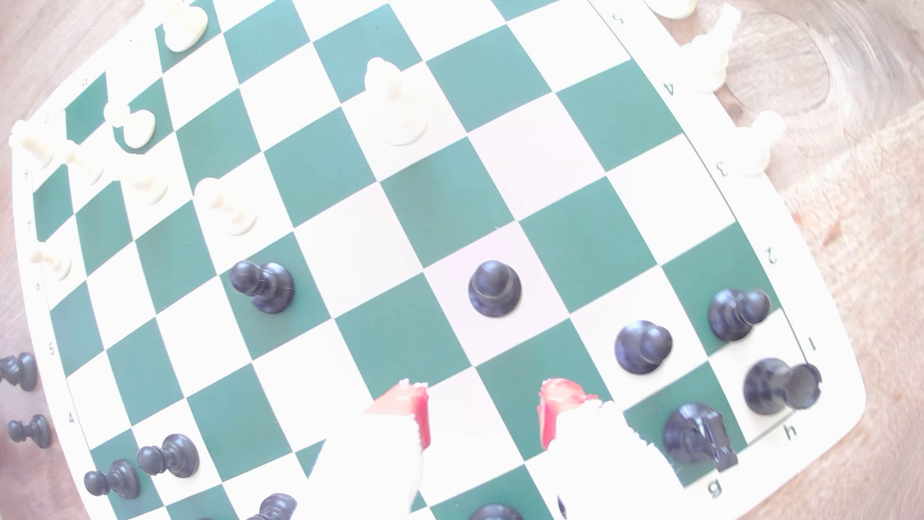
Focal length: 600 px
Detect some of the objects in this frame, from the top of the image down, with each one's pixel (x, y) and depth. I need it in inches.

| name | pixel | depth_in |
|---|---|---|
| white chess piece | [704, 60] | 7.8 |
| white chess piece | [400, 120] | 8.0 |
| white chess piece | [138, 127] | 8.6 |
| white chess piece | [40, 144] | 8.5 |
| white chess piece | [213, 193] | 7.4 |
| green white chessboard | [482, 202] | 8.3 |
| white chess piece | [59, 264] | 8.3 |
| black chess pawn | [269, 286] | 7.7 |
| black chess pawn | [494, 290] | 7.6 |
| black chess pawn | [732, 313] | 7.4 |
| black chess pawn | [641, 346] | 6.9 |
| black chess pawn | [771, 385] | 7.0 |
| black chess pawn | [694, 432] | 6.8 |
| black chess pawn | [177, 454] | 7.4 |
| black chess pawn | [121, 478] | 7.3 |

